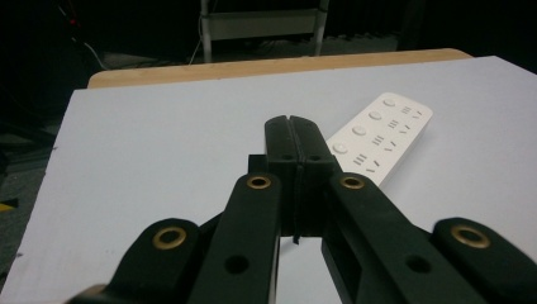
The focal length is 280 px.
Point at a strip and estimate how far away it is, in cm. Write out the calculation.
Pixel: (383, 133)
Endpoints: (356, 115), (404, 153)
Size in the image = √((404 - 356)² + (153 - 115)²) = 61 px
Actual size ≈ 7.2 cm
Depth = focal length · actual size / size in the image = 280 · 7.2 / 61 = 33.0 cm
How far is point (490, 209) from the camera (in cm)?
27.5
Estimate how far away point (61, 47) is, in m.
1.263
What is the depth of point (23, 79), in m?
1.272
